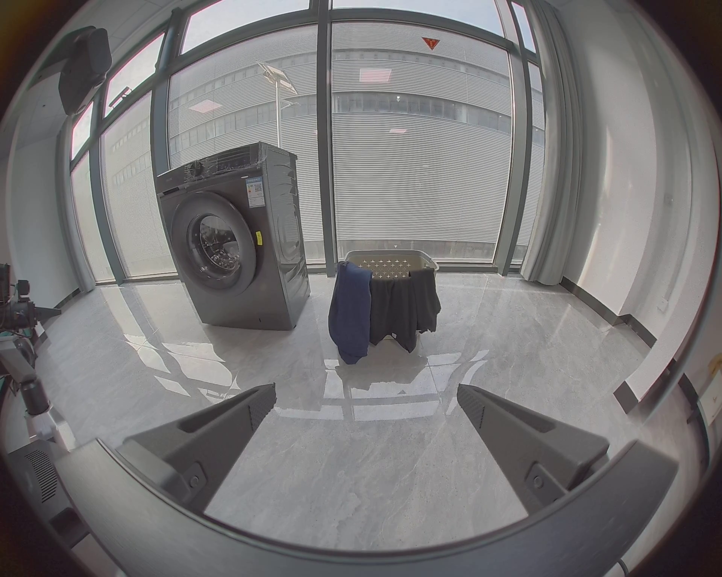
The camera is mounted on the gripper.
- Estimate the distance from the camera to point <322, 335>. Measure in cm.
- approx. 93.1 cm
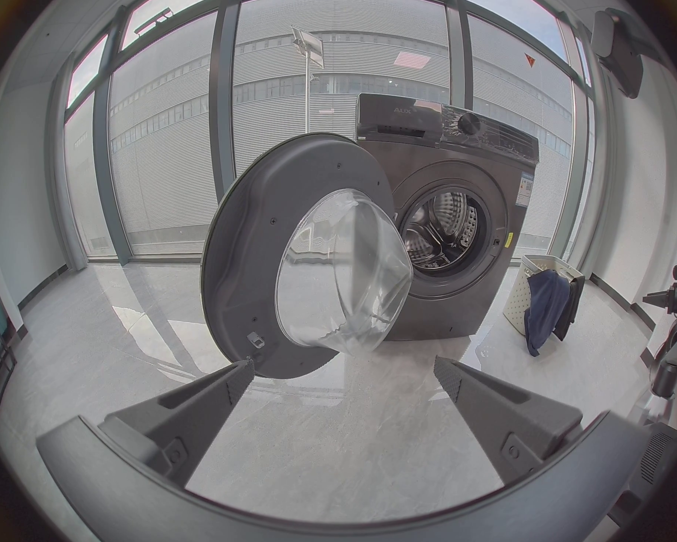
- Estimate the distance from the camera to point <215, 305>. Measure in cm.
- approx. 19.3 cm
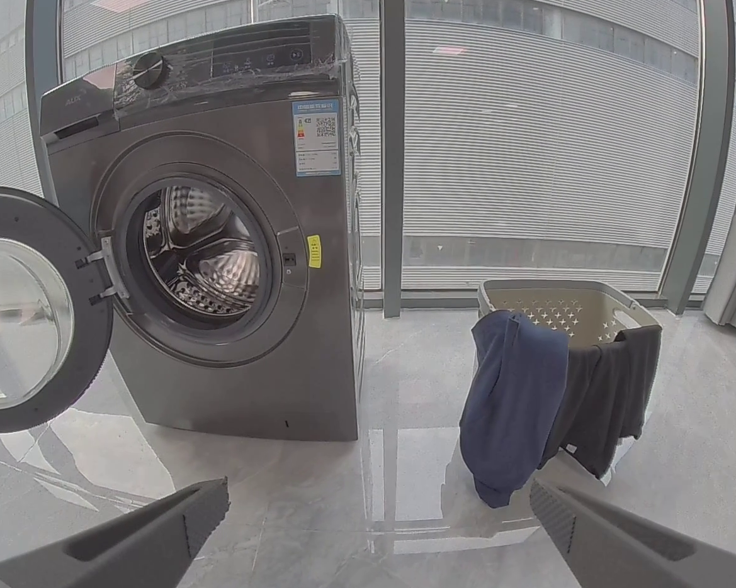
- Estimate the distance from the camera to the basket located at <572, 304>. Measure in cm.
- approx. 77.3 cm
